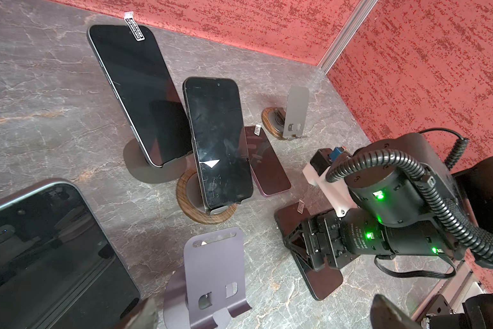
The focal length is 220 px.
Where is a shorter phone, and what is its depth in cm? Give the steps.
Position in the image: (271, 179)
Opposite edges: (247, 126), (277, 193)
Size in the image = √((277 − 247)² + (193 − 126)²) = 73 px
Actual size ≈ 14.5 cm
Distance from the camera = focal length × actual size / size in the image = 220 × 14.5 / 73 = 43.7 cm
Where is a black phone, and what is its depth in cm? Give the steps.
Position in the image: (133, 64)
Opposite edges: (118, 99), (170, 75)
Size in the image = √((170 − 118)² + (99 − 75)²) = 57 px
Actual size ≈ 6.9 cm
Distance from the camera = focal length × actual size / size in the image = 220 × 6.9 / 57 = 26.6 cm
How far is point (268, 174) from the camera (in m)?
0.41
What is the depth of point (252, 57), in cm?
61.0
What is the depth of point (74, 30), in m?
0.37
